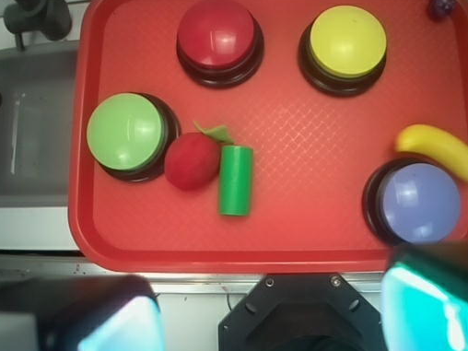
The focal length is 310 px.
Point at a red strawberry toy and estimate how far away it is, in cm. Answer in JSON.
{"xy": [191, 160], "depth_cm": 25.2}
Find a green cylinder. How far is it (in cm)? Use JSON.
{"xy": [235, 180], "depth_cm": 26.6}
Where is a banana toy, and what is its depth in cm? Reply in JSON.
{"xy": [440, 148], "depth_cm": 27.8}
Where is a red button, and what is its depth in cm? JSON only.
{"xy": [216, 34], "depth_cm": 26.7}
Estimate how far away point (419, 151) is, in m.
0.285
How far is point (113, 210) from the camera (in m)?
0.290
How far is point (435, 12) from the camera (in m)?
0.304
